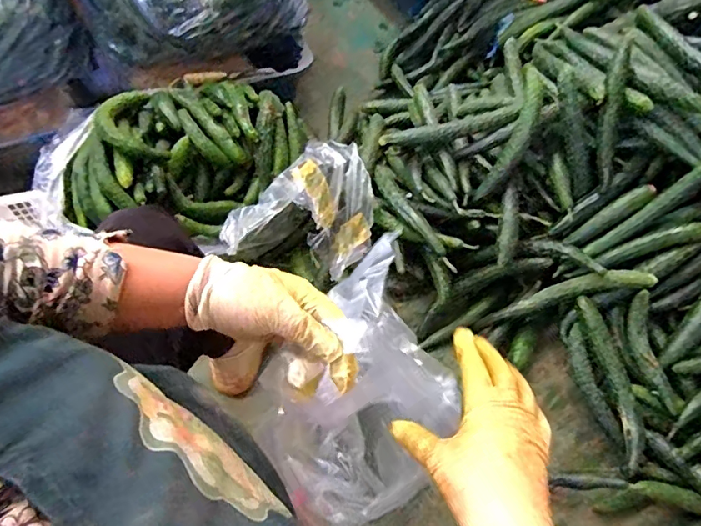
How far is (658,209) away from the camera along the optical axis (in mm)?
893

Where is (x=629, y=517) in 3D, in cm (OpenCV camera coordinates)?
(47.4, 43.3, 85.0)

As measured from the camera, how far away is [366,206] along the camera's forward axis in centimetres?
96.5

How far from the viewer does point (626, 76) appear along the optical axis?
898 millimetres

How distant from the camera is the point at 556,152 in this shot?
3.110 ft

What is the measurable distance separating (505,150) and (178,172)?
2.046 feet

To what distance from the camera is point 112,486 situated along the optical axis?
0.803ft

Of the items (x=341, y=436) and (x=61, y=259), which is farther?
(x=341, y=436)

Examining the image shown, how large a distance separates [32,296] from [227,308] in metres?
0.140

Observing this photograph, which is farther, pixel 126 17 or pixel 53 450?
pixel 126 17

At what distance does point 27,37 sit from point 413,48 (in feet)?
2.941

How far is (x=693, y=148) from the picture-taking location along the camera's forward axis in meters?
0.892

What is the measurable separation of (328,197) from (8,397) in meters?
0.775

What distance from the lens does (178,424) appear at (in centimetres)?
32.2

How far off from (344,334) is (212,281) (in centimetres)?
11.1

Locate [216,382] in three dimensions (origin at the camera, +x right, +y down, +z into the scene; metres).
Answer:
(-0.243, 0.216, 0.891)

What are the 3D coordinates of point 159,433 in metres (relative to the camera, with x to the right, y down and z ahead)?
(-0.115, 0.103, 0.297)

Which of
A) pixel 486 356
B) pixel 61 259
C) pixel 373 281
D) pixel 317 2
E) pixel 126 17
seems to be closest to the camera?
pixel 61 259

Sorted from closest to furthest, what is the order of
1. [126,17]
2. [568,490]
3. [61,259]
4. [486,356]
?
[61,259], [486,356], [568,490], [126,17]

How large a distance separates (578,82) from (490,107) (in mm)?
157

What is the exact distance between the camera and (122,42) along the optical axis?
42.41 inches

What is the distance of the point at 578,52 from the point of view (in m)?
0.985

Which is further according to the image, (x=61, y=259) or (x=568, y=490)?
(x=568, y=490)
